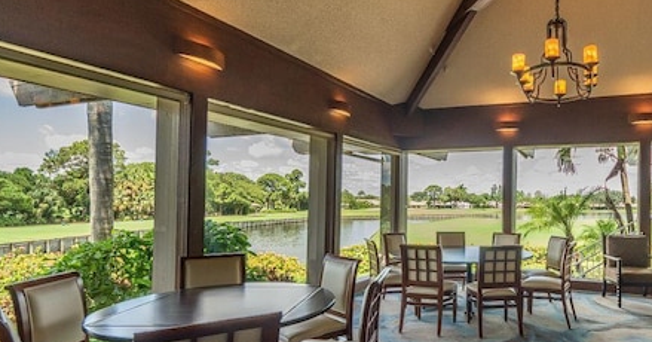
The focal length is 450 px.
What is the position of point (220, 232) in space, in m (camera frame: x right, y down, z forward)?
(-0.96, 0.57, 4.31)

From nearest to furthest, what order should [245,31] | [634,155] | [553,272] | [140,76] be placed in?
[140,76]
[245,31]
[553,272]
[634,155]

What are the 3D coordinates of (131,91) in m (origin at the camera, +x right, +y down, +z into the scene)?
(-1.40, -0.57, 3.48)

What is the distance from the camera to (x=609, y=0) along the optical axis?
16.9ft

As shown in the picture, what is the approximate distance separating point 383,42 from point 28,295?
4.25 metres

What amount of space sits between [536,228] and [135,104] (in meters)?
5.86

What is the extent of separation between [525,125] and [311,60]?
3.73m

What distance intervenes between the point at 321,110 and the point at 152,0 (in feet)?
7.84

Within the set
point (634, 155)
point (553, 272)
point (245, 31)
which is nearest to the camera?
point (245, 31)

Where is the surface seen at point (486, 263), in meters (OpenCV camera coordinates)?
(1.62, 0.93, 4.41)

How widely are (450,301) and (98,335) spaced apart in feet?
13.6

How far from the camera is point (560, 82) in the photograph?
408 centimetres

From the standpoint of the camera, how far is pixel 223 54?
4089 mm

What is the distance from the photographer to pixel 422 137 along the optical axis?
24.8ft

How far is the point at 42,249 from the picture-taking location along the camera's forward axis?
10.3 feet

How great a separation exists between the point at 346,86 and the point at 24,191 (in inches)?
153

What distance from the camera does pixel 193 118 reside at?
3.81 metres

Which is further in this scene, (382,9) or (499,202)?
(499,202)

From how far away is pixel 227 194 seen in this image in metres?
4.46

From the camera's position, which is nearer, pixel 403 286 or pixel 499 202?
pixel 403 286

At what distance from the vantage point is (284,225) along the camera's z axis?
208 inches

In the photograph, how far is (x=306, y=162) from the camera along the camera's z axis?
18.7 feet

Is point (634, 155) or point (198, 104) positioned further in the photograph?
point (634, 155)
